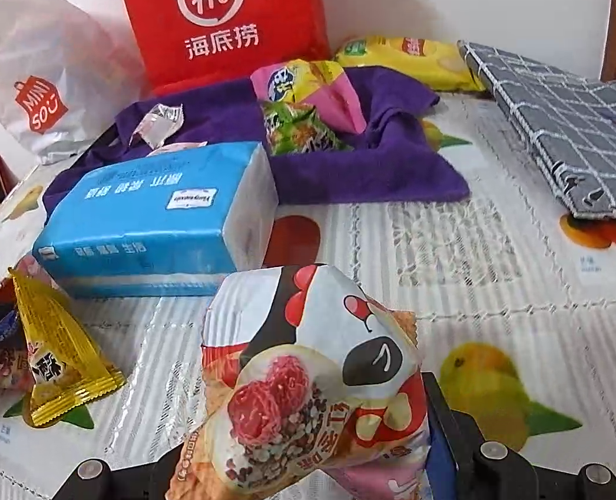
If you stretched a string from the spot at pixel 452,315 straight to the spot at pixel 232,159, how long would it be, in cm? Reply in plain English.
The distance is about 15.0 cm.
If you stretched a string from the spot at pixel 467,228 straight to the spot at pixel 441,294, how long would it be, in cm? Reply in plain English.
The distance is about 5.7 cm.
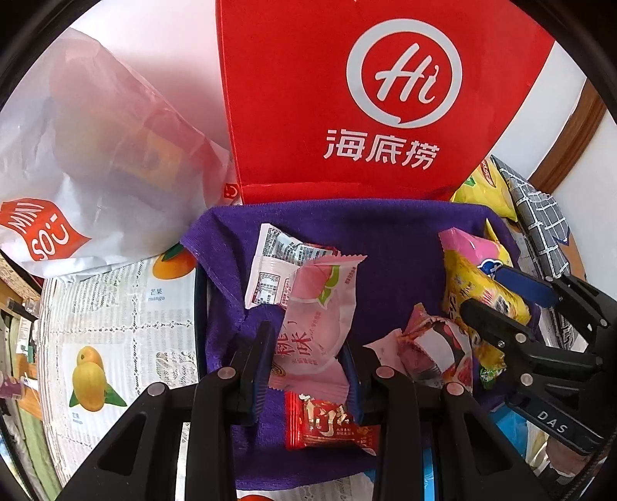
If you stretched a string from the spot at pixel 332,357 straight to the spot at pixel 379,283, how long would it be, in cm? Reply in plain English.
The distance is about 12.4 cm.
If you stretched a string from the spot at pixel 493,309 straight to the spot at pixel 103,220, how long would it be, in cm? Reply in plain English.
The distance is about 25.0 cm.
